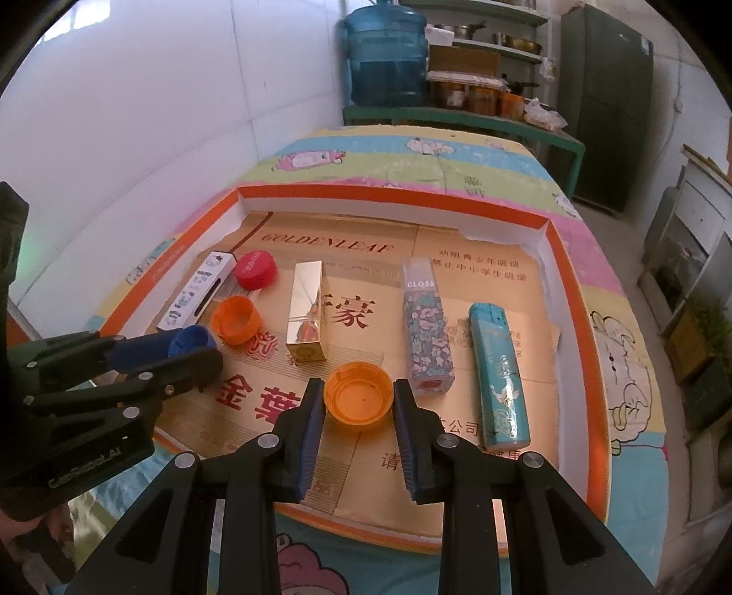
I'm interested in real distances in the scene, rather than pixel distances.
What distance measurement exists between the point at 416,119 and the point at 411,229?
0.740 m

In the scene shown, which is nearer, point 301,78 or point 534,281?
point 534,281

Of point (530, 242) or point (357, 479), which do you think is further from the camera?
point (530, 242)

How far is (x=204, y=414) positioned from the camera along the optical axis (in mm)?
131

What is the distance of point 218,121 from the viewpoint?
31.5 centimetres

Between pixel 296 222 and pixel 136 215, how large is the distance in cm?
20.3

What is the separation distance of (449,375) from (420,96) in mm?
944

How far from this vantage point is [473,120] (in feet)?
2.182

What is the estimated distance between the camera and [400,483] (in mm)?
107

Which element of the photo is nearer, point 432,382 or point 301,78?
point 432,382

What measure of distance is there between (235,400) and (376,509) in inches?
3.57

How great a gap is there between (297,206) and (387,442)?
222 millimetres

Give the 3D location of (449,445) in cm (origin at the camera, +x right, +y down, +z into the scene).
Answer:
(2.6, 3.8, 7.3)

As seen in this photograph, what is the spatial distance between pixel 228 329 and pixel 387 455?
11.8 cm

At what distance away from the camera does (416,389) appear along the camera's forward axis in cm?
13.1

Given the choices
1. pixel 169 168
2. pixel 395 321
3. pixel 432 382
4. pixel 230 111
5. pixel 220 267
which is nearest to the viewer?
pixel 432 382

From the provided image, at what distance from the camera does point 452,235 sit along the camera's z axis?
0.221 metres

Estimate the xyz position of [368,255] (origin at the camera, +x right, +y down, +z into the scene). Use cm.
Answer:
(0.6, -4.3, 20.7)

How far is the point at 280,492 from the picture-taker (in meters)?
0.064

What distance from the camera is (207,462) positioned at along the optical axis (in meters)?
0.066

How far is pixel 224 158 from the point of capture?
1.162 feet

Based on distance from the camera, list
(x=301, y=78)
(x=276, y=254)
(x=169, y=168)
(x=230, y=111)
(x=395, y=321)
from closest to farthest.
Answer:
1. (x=395, y=321)
2. (x=276, y=254)
3. (x=169, y=168)
4. (x=230, y=111)
5. (x=301, y=78)

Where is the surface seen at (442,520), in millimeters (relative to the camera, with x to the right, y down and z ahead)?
(35, 89, 93)
